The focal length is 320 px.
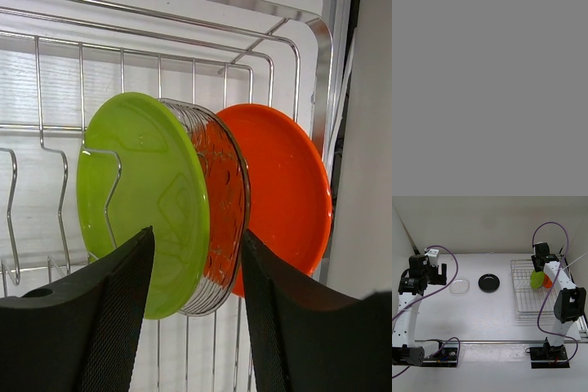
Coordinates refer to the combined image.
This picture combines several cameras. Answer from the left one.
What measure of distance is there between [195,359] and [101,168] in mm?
246

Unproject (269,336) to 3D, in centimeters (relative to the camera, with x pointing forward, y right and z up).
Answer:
(7.6, 1.8, -3.4)

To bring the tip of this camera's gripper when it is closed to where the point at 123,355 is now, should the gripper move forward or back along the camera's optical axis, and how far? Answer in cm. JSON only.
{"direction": "back", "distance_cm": 5.3}

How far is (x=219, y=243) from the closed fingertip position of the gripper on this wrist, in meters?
0.035

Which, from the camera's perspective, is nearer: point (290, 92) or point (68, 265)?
point (68, 265)

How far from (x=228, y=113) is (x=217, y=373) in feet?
0.981

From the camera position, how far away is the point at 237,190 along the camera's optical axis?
176 mm

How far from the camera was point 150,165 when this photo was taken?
0.648ft

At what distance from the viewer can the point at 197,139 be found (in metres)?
0.186

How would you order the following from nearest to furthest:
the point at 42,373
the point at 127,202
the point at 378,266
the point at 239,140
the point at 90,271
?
the point at 42,373, the point at 90,271, the point at 127,202, the point at 239,140, the point at 378,266

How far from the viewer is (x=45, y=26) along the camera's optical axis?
0.818 feet

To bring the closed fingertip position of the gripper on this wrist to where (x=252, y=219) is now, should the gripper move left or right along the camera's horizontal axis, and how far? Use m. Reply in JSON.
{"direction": "right", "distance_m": 0.042}

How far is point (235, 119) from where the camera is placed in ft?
0.806

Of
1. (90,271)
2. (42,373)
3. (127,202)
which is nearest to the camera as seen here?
(42,373)

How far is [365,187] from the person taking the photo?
16.03 inches

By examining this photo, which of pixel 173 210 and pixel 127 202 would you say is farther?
pixel 127 202

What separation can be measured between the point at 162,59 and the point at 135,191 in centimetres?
14.1

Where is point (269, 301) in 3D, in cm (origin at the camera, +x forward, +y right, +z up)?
(7.6, 1.8, -2.5)

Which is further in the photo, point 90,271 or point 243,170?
point 243,170

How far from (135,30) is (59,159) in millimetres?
124

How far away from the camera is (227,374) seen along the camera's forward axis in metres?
0.375

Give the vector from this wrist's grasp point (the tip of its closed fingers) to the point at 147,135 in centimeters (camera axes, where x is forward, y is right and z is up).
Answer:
(4.7, -3.0, 5.6)

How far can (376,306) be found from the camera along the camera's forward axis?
0.111 feet

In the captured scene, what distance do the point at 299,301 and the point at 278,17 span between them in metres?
0.329

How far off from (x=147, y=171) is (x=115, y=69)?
123 mm

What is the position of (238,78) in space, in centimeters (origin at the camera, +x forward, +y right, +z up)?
(31.5, 4.3, 11.6)

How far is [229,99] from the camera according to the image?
0.316 meters
